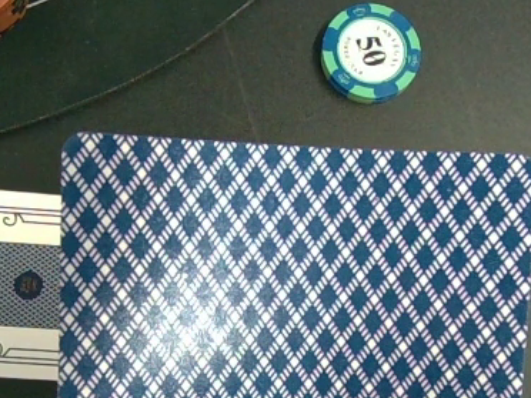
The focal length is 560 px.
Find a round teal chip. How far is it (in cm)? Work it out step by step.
Position in the image: (370, 44)
Edges: (371, 3), (371, 103)
Size in pixels = 103 - 3 = 100 px
Actual size ≈ 4.1 cm
Depth = focal length · actual size / size in pixels = 560 · 4.1 / 100 = 23.0 cm
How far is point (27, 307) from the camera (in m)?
0.190
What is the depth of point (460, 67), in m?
0.232
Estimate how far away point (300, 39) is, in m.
0.228
